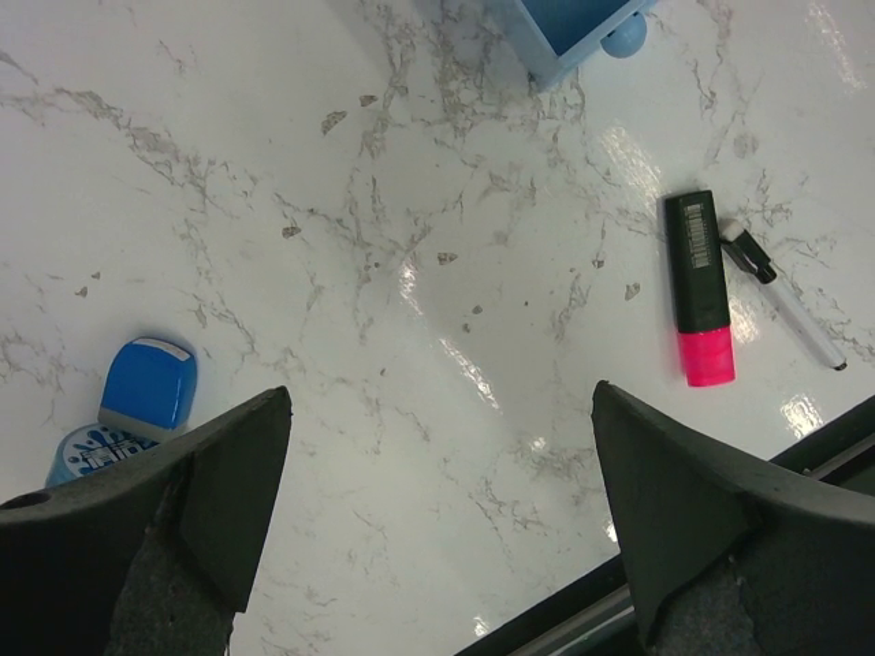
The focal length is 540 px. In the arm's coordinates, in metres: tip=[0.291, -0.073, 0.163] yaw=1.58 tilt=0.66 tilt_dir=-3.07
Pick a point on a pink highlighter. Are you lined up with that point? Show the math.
Pink highlighter: at (691, 217)
Going straight down, the gripper lands at: (455, 302)
Gap right in the picture ~ 0.121 m
Gap up in the picture ~ 0.046 m
Picture right, in the arm's axes = (cos(yaw), sin(yaw)) = (cos(1.58), sin(1.58)) = (-0.009, 1.000)
Picture up, in the arm's axes = (-sin(yaw), cos(yaw)) = (-1.000, -0.009)
Move = gap right * picture right + gap up * picture up = 0.121 * (-0.009, 1.000) + 0.046 * (-1.000, -0.009) = (-0.047, 0.121) m
New position = tip + move = (0.291, -0.073) + (-0.047, 0.121) = (0.244, 0.048) m
Length of the move = sqrt((-0.047)**2 + 0.121**2) = 0.130 m
Lined up (within 0.02 m)? 0.130 >= 0.02, so no
